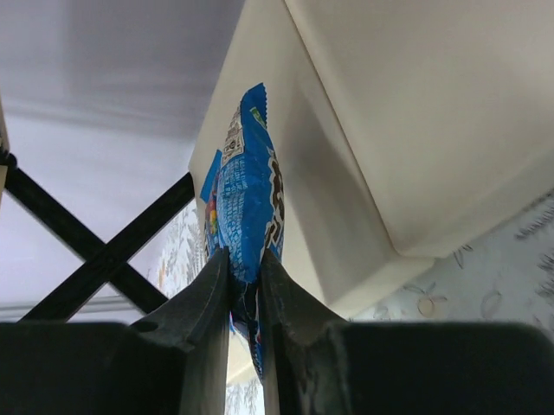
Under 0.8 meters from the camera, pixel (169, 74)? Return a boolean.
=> True
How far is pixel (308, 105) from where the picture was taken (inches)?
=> About 8.1 inches
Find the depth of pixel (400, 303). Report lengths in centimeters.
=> About 17.8 centimeters
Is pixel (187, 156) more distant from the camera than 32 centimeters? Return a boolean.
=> True
